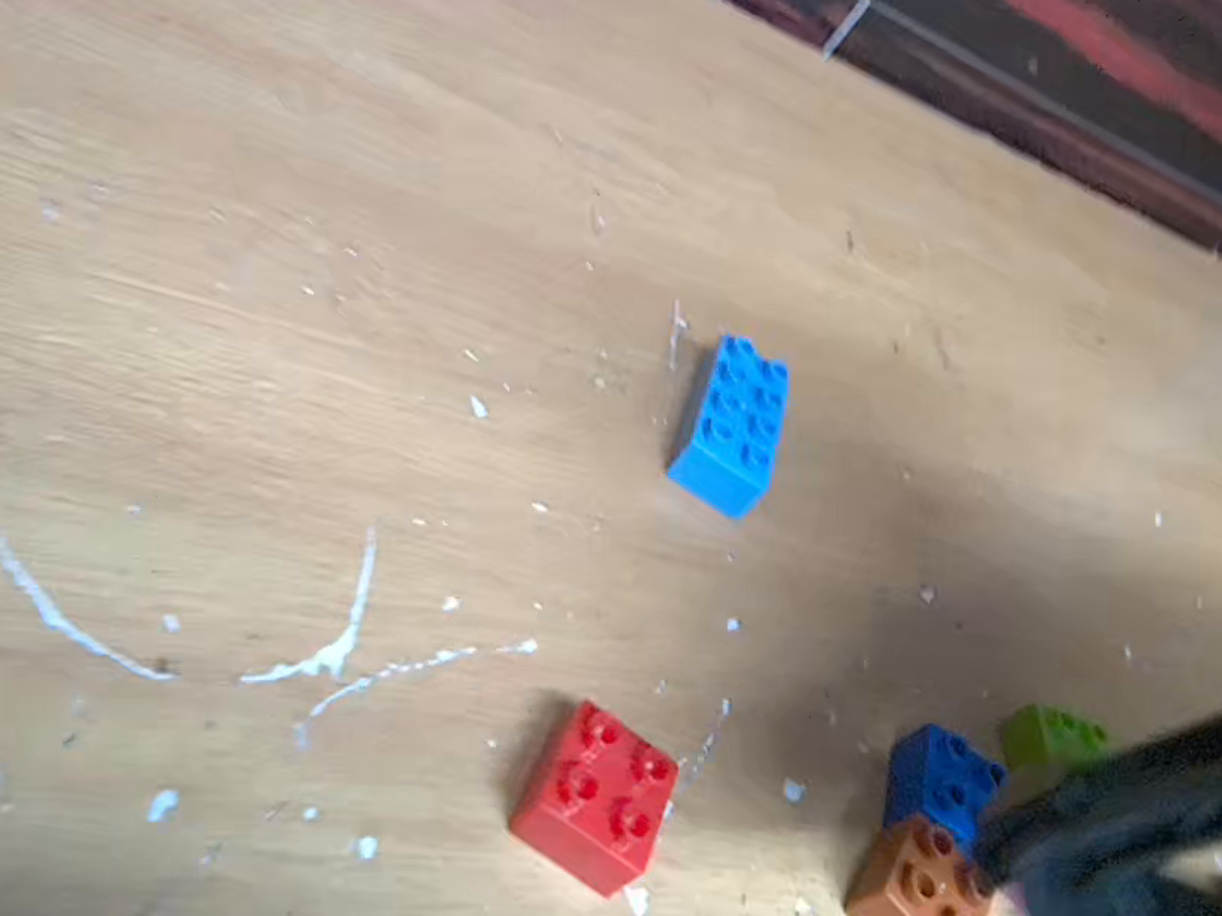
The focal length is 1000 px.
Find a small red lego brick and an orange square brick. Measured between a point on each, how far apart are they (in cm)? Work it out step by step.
Small red lego brick: at (590, 817), depth ~ 24.8 cm
Orange square brick: at (916, 903), depth ~ 27.9 cm
Offset in the image plane ~ 9.6 cm
Depth offset = 27.9 - 24.8 = 3.1 cm
Straight-line distance = sqrt(offset in the image plane**2 + depth offset**2) = sqrt(9.6**2 + 3.1**2) = 10.1 cm
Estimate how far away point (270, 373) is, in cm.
29.4
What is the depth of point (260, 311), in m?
0.305
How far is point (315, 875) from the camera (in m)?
0.226
